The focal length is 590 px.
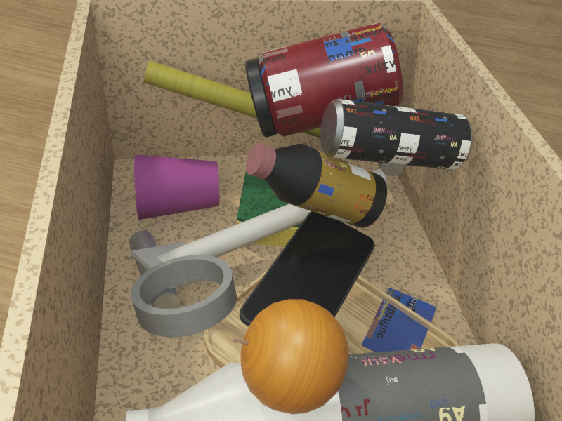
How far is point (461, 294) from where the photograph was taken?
0.628m

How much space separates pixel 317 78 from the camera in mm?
570

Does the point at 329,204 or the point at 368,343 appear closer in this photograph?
the point at 329,204

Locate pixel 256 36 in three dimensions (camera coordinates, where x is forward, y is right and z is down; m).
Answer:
(0.688, -0.028, -0.203)

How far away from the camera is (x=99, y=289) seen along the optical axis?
1.911ft

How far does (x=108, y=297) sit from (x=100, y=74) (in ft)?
0.839

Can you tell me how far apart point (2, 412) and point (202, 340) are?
302mm

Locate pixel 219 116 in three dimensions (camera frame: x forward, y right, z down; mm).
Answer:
(755, -79, -120)

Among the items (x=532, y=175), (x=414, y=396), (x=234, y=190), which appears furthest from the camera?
(x=234, y=190)

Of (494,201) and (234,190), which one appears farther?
(234,190)

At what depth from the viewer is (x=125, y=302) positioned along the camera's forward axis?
605mm

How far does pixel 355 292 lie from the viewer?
635 mm

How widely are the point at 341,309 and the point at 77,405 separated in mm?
281

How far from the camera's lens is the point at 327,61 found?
1.872ft

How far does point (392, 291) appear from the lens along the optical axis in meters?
0.638

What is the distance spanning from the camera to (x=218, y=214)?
0.713 metres

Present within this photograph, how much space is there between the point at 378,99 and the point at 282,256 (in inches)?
7.29
